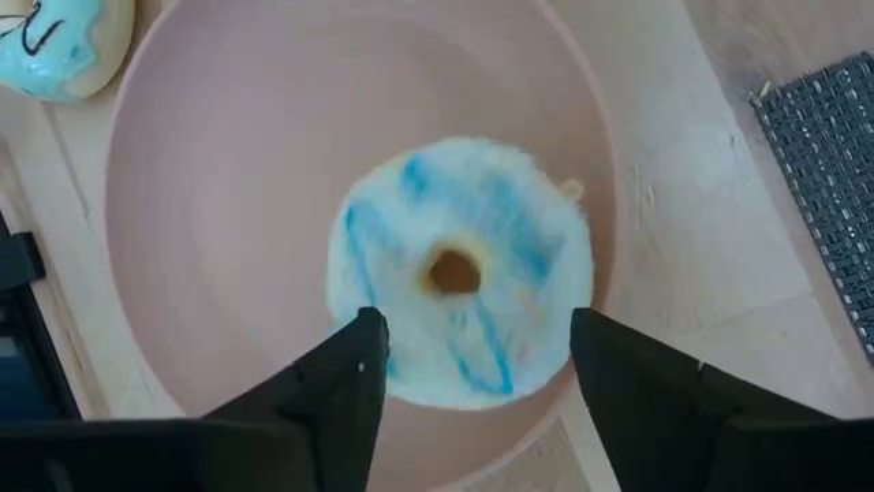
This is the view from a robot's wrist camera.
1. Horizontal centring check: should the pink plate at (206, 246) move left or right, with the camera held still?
Right
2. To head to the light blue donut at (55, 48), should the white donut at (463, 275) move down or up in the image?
Up
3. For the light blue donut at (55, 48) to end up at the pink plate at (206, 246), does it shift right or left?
Right
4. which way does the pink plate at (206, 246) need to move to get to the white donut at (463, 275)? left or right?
Right
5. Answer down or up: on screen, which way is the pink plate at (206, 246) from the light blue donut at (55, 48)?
Down
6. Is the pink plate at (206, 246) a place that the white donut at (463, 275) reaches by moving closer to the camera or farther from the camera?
Farther
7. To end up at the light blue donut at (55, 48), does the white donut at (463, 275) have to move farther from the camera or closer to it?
Farther
